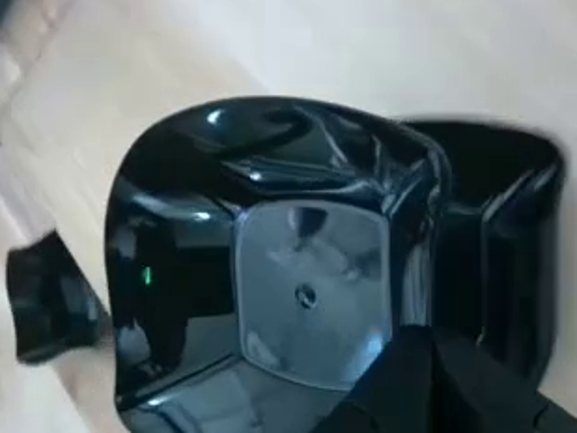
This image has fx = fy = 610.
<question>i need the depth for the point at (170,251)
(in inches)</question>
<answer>5.6</answer>
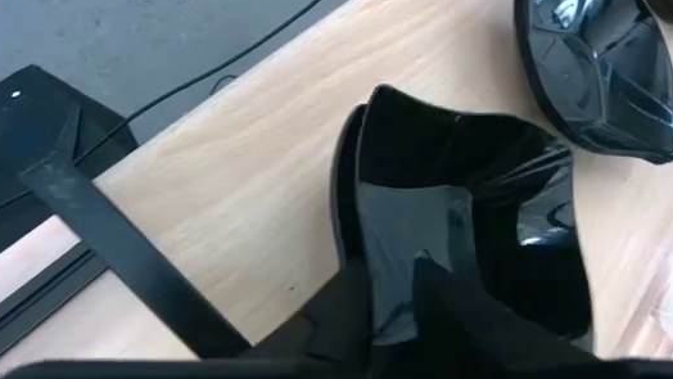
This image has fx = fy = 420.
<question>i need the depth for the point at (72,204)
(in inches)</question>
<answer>4.2</answer>
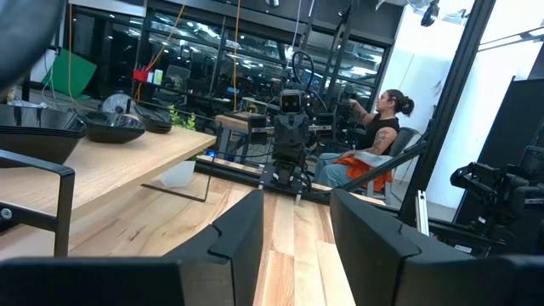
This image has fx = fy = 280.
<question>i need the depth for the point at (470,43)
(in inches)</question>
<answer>25.9</answer>
